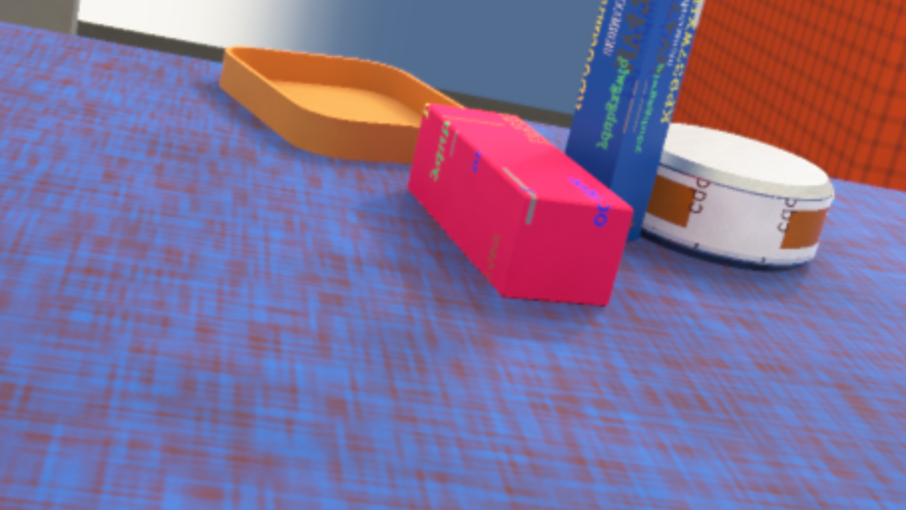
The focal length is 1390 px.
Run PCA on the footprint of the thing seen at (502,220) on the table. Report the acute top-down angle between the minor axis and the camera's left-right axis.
22 deg.
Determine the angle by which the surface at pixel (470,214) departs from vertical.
0 deg.
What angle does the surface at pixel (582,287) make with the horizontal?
90 deg.
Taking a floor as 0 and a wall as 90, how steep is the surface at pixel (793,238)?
90 deg.
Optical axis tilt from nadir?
72 deg.
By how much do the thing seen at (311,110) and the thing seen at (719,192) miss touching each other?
2.2 in.
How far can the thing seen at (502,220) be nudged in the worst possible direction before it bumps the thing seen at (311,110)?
1.3 in.
